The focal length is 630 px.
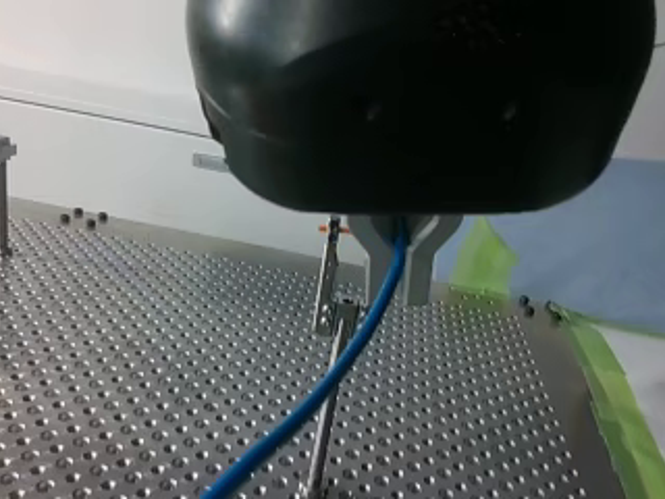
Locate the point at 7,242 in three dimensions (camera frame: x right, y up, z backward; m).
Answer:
(-0.312, 0.007, -0.617)

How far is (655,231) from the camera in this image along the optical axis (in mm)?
954

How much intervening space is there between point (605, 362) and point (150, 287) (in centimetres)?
43.8

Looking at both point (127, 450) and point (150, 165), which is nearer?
point (127, 450)

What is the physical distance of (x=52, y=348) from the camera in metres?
0.468

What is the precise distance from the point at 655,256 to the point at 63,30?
1.265 m

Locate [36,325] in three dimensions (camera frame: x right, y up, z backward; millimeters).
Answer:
(-229, -59, -495)

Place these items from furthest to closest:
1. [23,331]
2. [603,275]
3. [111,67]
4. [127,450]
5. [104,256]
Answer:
[111,67]
[603,275]
[104,256]
[23,331]
[127,450]

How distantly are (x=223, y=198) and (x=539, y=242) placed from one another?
0.596 metres

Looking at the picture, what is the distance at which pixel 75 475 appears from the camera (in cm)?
35.0

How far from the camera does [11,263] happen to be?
0.593 metres

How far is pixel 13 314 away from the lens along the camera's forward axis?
1.658 feet

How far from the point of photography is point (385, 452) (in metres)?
0.412

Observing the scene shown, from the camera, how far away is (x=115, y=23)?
1.393 metres

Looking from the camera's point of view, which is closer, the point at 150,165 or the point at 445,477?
the point at 445,477

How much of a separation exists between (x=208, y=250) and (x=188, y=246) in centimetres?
2.4

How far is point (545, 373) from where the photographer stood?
21.90 inches

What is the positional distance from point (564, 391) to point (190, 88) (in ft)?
3.698

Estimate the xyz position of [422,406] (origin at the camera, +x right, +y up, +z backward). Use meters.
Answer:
(0.068, -0.118, -0.471)

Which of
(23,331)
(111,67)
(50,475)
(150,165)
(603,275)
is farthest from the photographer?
(111,67)

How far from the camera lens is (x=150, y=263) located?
0.646 m

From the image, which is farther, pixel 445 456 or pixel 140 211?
pixel 140 211

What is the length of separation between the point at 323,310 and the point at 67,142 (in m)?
1.052
